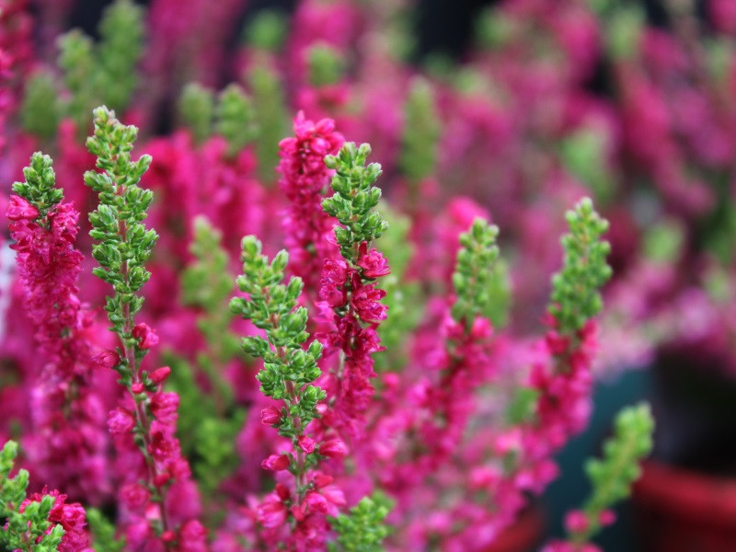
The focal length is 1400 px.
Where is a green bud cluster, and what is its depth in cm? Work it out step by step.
Location: (222, 347)
Opposite edges: (202, 217), (211, 496)
Span in the image = sqrt((211 - 202)^2 + (496 - 217)^2) = 279 px
Physical span: about 5.4 cm
Depth = focal length * physical span / span in the image = 1400 * 5.4 / 279 = 27.1 cm
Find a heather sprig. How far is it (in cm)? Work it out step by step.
Location: (120, 228)
Opposite edges: (112, 112), (129, 383)
Span in the image = sqrt((129 - 112)^2 + (383 - 112)^2) = 272 px
Physical span: about 4.0 cm
Depth = focal length * physical span / span in the image = 1400 * 4.0 / 272 = 20.6 cm
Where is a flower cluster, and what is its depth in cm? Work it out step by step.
Location: (59, 338)
Opposite edges: (34, 155), (81, 498)
Span in the image = sqrt((81 - 34)^2 + (498 - 155)^2) = 346 px
Physical span: about 5.6 cm
Depth = focal length * physical span / span in the image = 1400 * 5.6 / 346 = 22.7 cm
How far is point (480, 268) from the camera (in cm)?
23.8
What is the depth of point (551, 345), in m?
0.253
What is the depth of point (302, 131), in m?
0.221
